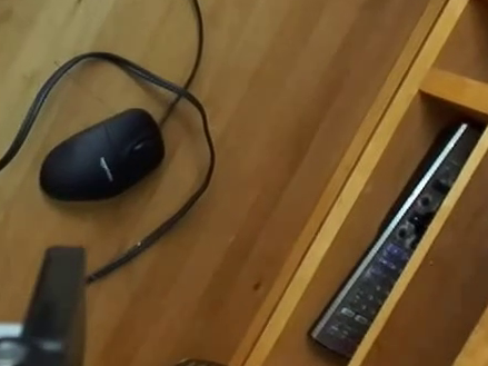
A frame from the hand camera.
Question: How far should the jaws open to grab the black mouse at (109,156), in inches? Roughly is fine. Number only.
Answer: 2

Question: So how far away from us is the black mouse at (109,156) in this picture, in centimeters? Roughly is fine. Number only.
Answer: 65

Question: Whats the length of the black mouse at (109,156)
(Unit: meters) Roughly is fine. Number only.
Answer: 0.11

